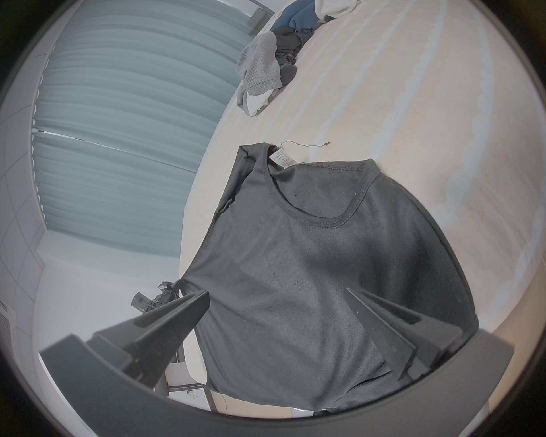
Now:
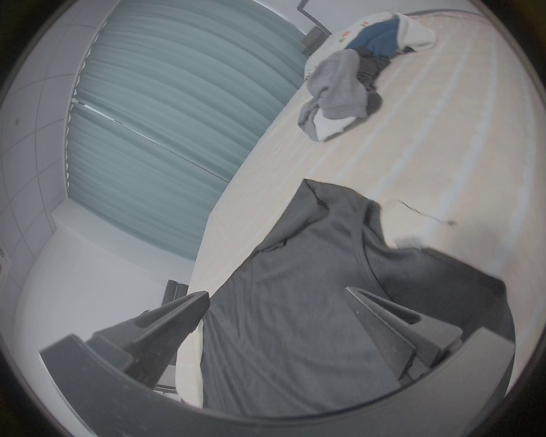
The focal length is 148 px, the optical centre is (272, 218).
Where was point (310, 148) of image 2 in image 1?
[248, 123]
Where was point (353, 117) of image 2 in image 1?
[271, 89]
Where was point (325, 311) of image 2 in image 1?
[256, 233]
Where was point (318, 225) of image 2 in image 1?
[249, 175]
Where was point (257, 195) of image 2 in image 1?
[216, 173]
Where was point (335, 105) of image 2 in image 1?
[254, 83]
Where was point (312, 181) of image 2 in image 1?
[245, 146]
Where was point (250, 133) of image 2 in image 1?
[209, 121]
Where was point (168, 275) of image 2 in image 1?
[160, 277]
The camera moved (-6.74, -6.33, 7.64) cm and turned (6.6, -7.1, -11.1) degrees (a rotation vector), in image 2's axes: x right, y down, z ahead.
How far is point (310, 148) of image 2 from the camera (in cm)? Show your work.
Same point in image 1: (248, 123)
Lens distortion: too large to triangulate
Depth ≈ 35.6 cm
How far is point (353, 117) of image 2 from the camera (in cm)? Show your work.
Same point in image 1: (271, 89)
Lens distortion: too large to triangulate
Depth ≈ 22.3 cm
